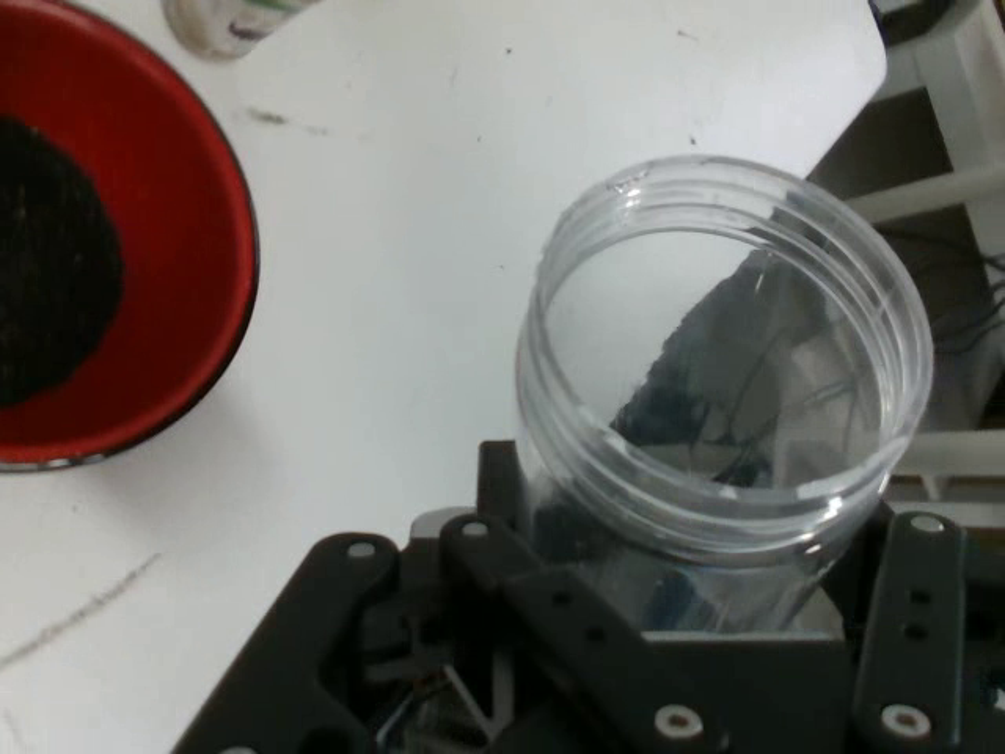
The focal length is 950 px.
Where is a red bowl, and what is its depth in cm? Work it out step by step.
Pixel: (189, 252)
Edge pixels: (128, 36), (128, 446)
Apparent size = 446 - 36 = 410 px
Actual size ≈ 14.1 cm
Depth = focal length · actual size / apparent size = 950 · 14.1 / 410 = 32.7 cm
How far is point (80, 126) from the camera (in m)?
0.349
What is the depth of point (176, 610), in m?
0.384
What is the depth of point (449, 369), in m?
0.483
